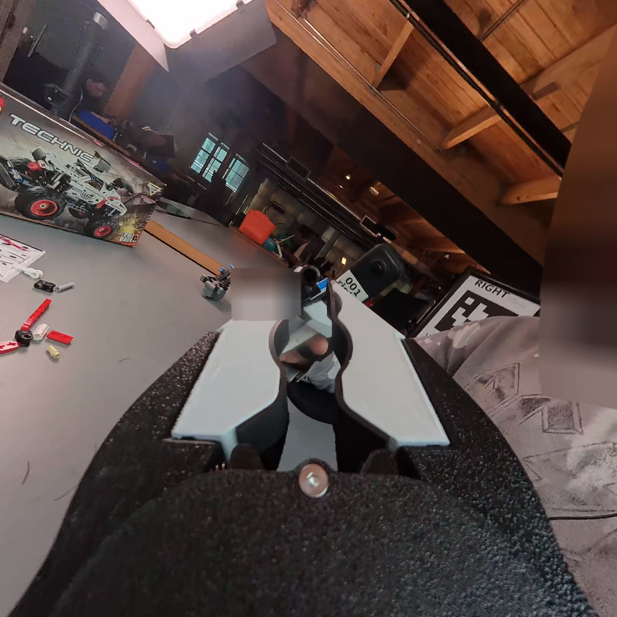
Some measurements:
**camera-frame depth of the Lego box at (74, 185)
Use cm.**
about 39.4 cm

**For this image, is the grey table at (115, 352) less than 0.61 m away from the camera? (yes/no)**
yes

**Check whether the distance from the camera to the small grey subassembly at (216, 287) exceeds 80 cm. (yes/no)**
no

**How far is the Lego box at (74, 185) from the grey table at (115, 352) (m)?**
about 0.300 m

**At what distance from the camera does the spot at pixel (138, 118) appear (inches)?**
about 135.2 in

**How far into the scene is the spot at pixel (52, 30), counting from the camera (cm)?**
about 294.0 cm

